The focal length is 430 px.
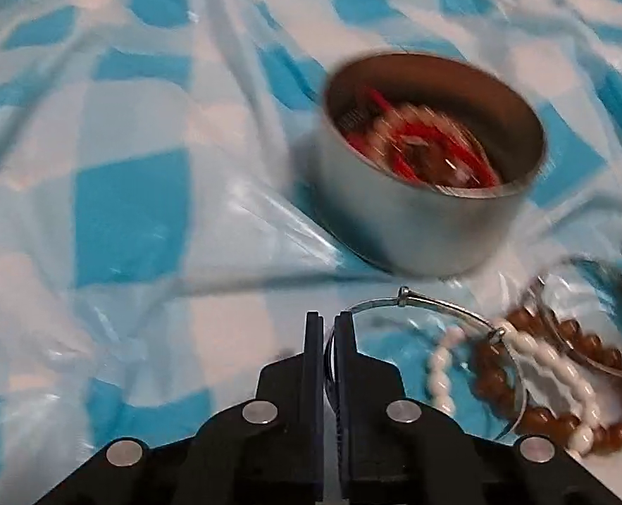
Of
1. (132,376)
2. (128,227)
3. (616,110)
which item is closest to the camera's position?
(132,376)

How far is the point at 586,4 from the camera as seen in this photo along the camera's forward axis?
32.5 cm

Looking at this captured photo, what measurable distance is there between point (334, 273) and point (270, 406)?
0.09m

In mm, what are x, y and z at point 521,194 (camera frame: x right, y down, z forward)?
(77, -20, 146)

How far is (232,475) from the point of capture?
6.5cm

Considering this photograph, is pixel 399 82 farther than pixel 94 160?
Yes

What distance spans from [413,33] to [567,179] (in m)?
0.17

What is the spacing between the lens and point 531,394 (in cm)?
13.8

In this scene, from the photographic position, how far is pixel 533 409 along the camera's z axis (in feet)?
0.43

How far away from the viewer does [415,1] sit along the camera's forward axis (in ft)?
1.12

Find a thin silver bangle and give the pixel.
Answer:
(398, 300)

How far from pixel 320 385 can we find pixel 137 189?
12.3 cm

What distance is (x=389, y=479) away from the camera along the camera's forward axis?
68 millimetres

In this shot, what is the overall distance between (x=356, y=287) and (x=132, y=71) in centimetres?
16.3

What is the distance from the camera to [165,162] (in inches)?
6.81

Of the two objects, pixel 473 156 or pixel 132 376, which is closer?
pixel 132 376

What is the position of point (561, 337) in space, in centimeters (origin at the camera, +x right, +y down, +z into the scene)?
(9.9, 3.6, 15.0)

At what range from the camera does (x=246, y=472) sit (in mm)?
69
